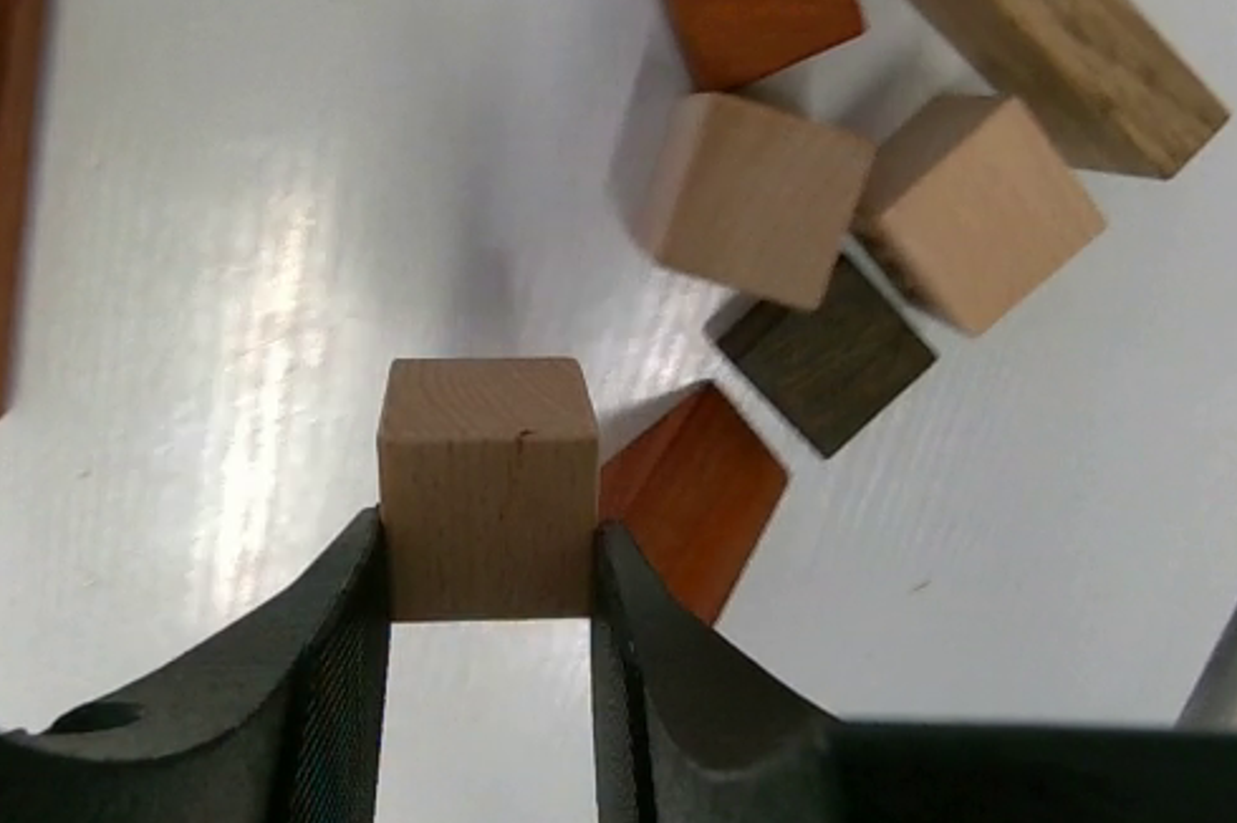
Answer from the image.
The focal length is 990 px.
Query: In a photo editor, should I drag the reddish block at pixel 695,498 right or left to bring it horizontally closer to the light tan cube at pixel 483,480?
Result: Left
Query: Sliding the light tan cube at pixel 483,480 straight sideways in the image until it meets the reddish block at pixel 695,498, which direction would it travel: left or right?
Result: Right
